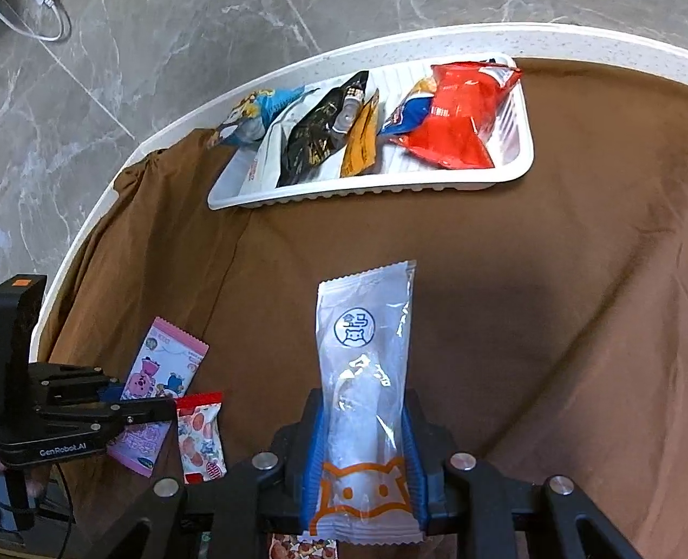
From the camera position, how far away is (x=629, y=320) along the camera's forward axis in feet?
0.390

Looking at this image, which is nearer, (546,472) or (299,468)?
(299,468)

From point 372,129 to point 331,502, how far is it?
24.9 cm

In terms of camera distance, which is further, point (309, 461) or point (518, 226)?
point (518, 226)

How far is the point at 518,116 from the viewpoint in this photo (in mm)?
183

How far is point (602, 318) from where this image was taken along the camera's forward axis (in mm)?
127

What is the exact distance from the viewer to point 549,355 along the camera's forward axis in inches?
5.30

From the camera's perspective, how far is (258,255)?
10.32 inches

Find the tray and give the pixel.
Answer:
[360,188]

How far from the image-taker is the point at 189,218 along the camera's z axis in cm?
34.8

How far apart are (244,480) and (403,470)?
0.160 feet

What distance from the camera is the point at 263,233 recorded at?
275 millimetres

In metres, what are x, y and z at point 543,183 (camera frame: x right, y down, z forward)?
(0.129, -0.066, 0.182)

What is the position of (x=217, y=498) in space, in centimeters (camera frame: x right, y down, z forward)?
(-3.0, 4.8, 5.9)

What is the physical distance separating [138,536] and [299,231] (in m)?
0.230

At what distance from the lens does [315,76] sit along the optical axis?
34.4 centimetres

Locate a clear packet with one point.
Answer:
[365,372]

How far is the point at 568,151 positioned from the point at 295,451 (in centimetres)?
23.6

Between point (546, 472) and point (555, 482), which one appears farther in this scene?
point (546, 472)
